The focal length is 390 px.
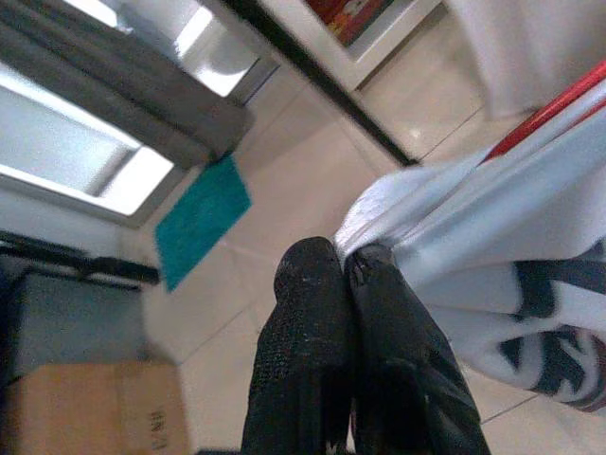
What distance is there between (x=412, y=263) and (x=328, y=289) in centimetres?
3.5

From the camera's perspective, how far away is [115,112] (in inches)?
42.58

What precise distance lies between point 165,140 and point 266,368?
124.9 cm

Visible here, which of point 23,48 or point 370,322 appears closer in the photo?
point 370,322

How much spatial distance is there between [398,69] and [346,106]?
63.6 centimetres

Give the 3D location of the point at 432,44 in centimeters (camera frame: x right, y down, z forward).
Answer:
(33.6, -48.5, 100.7)

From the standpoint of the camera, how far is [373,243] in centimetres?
8.7

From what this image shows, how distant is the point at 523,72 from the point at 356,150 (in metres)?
0.456

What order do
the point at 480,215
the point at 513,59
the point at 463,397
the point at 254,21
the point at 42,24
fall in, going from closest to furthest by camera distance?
the point at 463,397 → the point at 480,215 → the point at 254,21 → the point at 513,59 → the point at 42,24

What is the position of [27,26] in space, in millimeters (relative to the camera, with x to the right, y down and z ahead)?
(-654, -479, 907)

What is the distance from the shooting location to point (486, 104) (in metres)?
0.887

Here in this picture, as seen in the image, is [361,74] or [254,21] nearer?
[254,21]

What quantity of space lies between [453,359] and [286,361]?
0.096 feet

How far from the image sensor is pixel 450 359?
65 mm

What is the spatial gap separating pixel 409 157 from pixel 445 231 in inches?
22.70

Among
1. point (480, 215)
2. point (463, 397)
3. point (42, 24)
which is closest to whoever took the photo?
point (463, 397)

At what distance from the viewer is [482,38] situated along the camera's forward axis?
0.638 meters

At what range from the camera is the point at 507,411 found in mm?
711

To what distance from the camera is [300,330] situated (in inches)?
2.42

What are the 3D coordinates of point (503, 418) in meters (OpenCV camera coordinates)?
(0.371, 0.354, 0.713)

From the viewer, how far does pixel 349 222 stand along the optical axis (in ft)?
0.325

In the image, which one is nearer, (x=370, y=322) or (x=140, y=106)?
(x=370, y=322)

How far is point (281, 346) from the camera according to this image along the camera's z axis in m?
0.061
